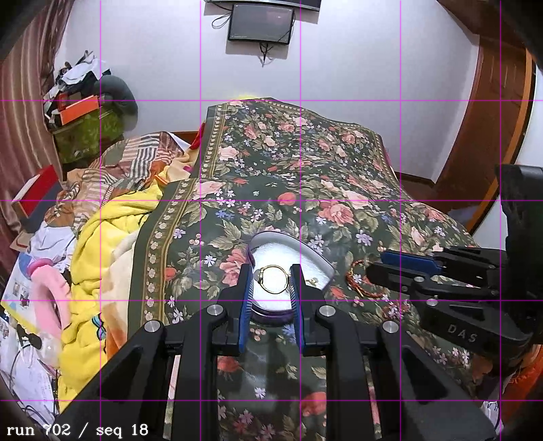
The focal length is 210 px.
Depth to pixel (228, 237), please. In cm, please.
26.0 cm
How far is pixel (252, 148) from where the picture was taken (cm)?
57.3 cm
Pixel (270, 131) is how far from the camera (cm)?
65.5 cm
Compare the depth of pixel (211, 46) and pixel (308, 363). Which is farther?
pixel (211, 46)
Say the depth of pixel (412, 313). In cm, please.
21.1 cm
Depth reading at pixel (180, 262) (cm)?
21.7 cm
